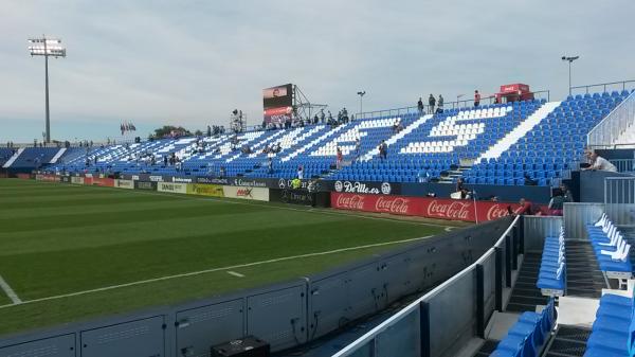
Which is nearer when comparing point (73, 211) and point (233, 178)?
point (73, 211)

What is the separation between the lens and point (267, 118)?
64.9 m

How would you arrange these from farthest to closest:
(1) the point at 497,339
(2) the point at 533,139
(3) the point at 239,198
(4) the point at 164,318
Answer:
(3) the point at 239,198 > (2) the point at 533,139 > (1) the point at 497,339 > (4) the point at 164,318

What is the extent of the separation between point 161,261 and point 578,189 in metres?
16.1

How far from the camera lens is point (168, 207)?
30719 mm

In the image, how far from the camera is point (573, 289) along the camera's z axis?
949 centimetres

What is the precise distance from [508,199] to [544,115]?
12.1 metres

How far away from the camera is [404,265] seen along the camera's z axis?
10.4 metres

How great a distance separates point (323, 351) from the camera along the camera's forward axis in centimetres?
776

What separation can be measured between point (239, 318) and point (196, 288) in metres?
4.41

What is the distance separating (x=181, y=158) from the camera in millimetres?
60375

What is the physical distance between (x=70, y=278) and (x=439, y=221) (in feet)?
51.9

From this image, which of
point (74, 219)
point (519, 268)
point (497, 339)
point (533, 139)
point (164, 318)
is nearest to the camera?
point (164, 318)

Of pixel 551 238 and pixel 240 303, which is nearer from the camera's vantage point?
pixel 240 303

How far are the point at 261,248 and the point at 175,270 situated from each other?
364cm

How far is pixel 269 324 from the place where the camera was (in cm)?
736

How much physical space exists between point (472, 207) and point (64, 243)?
16808 mm

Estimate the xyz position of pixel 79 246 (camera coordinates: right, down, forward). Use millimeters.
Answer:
(-8072, 2301, 16594)

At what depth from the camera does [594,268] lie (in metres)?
11.1

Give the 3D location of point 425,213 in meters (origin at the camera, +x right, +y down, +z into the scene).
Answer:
(5.41, 1.74, 24.34)

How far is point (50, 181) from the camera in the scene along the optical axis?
67.8m

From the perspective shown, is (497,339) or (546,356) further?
(497,339)

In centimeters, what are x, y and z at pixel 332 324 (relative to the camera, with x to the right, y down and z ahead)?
(27, 254, 849)
